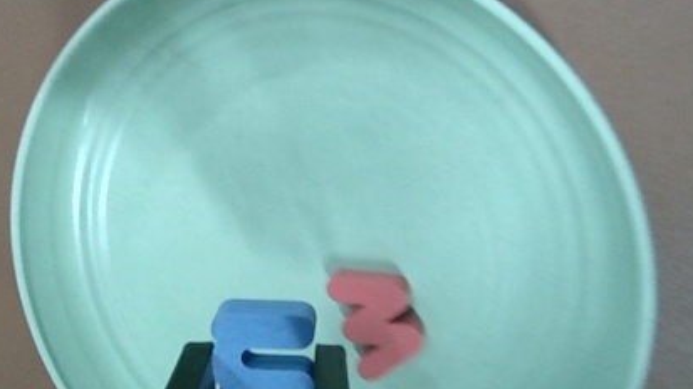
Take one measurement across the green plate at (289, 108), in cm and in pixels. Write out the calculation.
Actual size ≈ 18.9 cm
Edges: (19, 155), (647, 239)
Size in the image = √((647 − 19)² + (239 − 155)²) = 634 px
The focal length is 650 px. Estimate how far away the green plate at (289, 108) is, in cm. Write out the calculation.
Distance from the camera = focal length × actual size ÷ size in the image = 650 × 18.9 ÷ 634 = 19.4 cm
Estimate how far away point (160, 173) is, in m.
0.226
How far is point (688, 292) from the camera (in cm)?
18.5
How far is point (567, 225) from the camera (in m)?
0.181
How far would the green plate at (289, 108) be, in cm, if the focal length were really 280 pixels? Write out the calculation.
Distance from the camera = focal length × actual size ÷ size in the image = 280 × 18.9 ÷ 634 = 8.3 cm
